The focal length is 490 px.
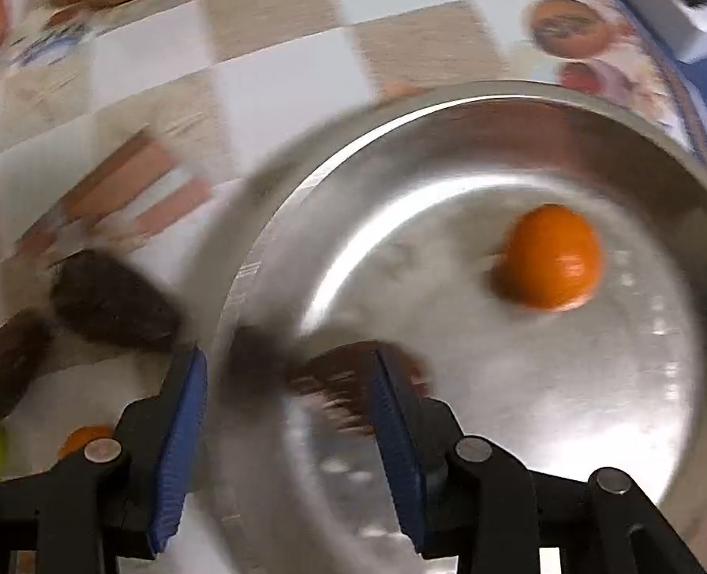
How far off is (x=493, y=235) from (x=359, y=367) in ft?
0.256

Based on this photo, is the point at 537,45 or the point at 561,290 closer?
the point at 561,290

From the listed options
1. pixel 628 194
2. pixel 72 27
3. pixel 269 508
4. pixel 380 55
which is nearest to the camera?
pixel 269 508

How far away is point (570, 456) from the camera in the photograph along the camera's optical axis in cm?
17.0

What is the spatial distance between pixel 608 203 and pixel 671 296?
50 millimetres

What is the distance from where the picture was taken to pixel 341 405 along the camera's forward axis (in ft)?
0.511

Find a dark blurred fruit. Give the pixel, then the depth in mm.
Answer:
(341,377), 156 mm

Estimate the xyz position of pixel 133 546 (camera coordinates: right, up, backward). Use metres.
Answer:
(-0.034, -0.044, -0.065)

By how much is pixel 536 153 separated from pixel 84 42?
243 mm

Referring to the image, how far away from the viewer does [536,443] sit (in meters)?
0.171

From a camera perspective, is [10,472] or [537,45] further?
[537,45]

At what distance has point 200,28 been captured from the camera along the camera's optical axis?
211 millimetres

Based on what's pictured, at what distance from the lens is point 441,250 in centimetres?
18.7

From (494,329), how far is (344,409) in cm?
6.7

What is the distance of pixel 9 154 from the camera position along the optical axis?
0.199m

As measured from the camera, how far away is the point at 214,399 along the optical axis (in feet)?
0.484

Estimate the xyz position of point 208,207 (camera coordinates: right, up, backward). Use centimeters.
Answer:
(-6.0, 3.2, -19.2)

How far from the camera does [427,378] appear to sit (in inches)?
6.93
